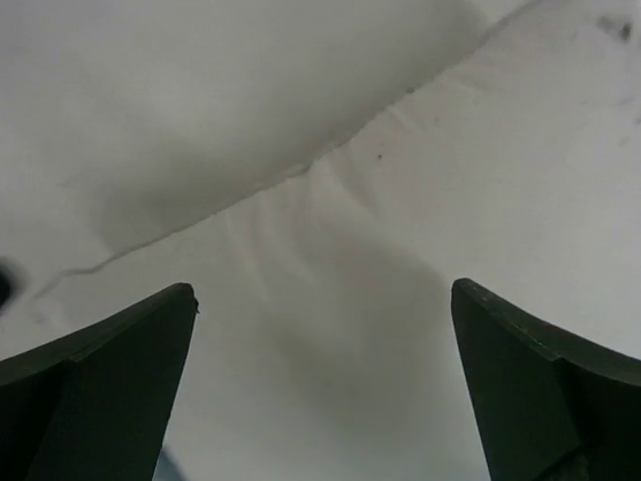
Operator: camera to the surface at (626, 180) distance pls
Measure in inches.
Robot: ~12.3 inches
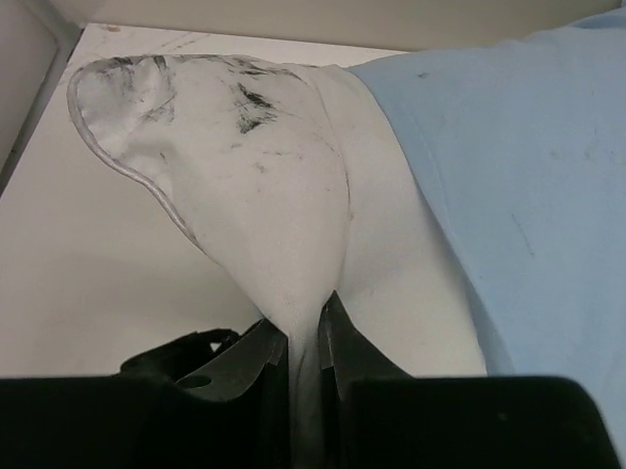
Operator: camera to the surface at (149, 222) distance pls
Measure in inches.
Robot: ~23.0 inches
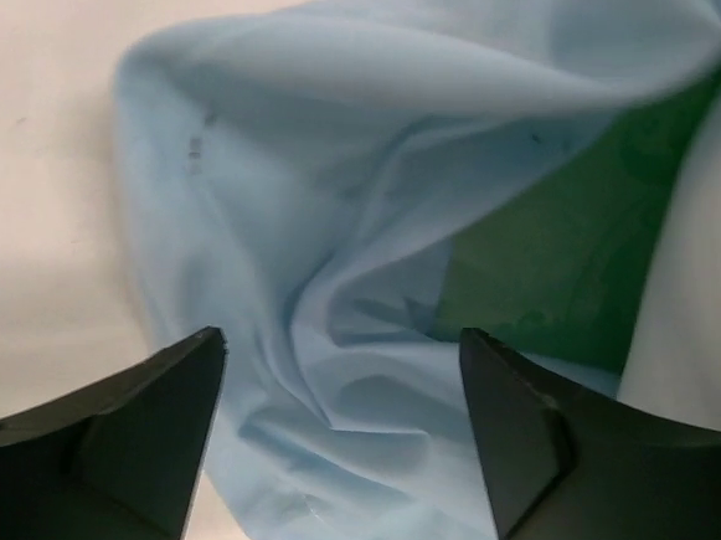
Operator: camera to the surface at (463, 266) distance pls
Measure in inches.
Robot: ~8.7 inches
